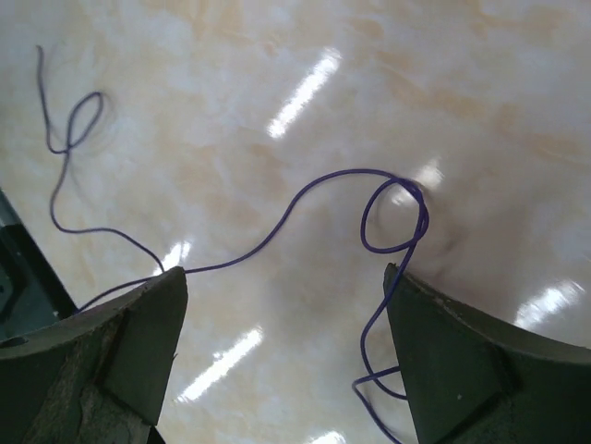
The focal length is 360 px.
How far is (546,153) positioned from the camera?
12.5cm

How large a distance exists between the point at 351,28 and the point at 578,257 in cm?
12.2

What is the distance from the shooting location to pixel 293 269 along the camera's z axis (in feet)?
0.57

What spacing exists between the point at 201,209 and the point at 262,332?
0.236 ft

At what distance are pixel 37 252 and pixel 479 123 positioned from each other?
0.982 feet

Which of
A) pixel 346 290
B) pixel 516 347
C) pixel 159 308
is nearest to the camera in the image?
pixel 516 347

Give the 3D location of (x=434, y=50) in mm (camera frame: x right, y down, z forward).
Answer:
(53, -66, 136)

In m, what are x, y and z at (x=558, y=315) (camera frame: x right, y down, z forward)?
(0.095, 0.033, 0.130)

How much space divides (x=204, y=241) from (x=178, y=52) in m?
0.10

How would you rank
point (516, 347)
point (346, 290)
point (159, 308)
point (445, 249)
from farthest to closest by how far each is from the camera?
point (346, 290) → point (445, 249) → point (159, 308) → point (516, 347)

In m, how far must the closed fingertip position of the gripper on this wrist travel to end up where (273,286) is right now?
0.03

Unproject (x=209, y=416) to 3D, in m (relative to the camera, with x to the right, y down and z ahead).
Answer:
(-0.051, 0.112, 0.211)

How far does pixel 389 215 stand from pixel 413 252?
0.02m

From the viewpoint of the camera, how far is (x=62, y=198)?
0.24 meters

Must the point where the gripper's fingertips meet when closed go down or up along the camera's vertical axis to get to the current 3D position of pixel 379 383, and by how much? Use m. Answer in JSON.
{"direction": "down", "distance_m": 0.051}

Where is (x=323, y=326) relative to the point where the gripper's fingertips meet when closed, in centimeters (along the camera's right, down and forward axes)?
(1.7, 2.8, 2.2)

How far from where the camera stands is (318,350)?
174 millimetres

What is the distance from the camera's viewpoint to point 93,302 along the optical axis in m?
0.24

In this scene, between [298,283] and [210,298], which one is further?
[210,298]

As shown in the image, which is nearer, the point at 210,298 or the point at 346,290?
the point at 346,290

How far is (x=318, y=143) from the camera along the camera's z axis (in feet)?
0.53

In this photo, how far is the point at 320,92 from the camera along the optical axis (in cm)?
15.7

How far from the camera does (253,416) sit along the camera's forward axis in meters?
0.20

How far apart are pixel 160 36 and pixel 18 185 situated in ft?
0.55

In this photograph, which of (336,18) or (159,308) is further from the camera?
(336,18)

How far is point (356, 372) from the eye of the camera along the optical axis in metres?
0.17

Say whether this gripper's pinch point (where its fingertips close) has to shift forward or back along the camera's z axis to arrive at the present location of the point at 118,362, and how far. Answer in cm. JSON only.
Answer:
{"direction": "back", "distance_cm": 6.1}
